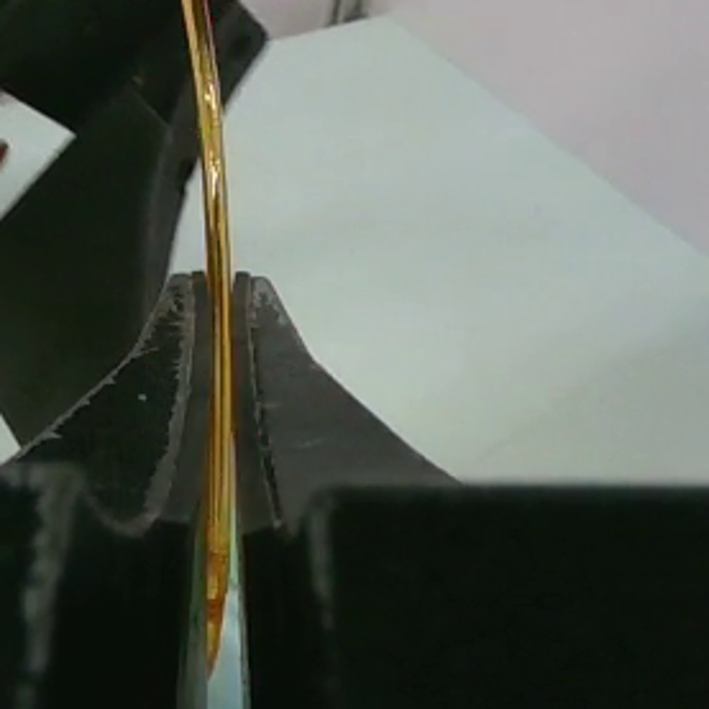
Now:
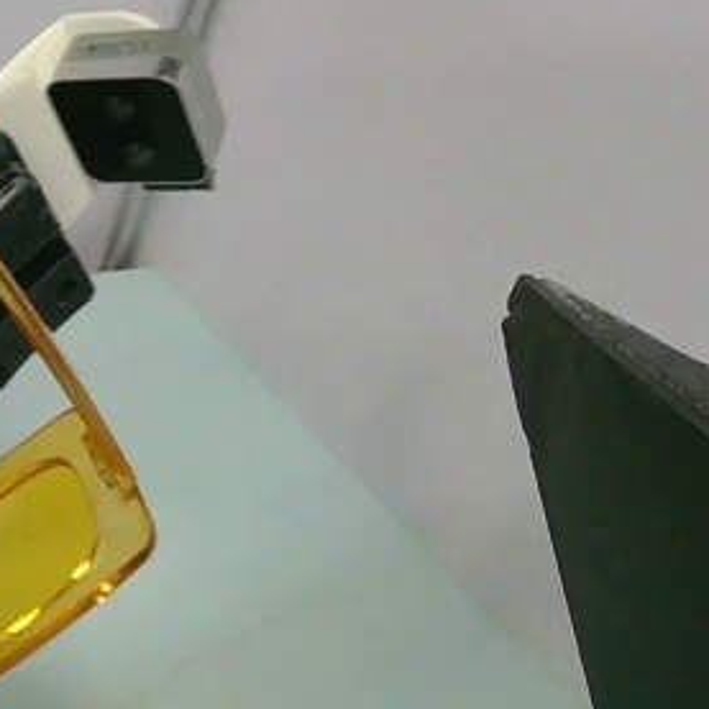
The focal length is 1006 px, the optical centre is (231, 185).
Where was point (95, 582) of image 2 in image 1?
moved
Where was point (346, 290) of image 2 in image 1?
[635, 5]
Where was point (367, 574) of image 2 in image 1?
[695, 329]
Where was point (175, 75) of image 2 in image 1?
moved
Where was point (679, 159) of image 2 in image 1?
out of view
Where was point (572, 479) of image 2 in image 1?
on the gripper
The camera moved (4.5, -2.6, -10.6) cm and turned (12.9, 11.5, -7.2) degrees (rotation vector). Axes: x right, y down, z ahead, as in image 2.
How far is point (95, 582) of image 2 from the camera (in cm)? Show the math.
Match in image 1: it moved, so can't triangulate
Estimated depth: about 20.9 cm
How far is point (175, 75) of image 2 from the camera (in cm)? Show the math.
Match in image 1: it moved, so can't triangulate
Estimated depth: about 28.1 cm
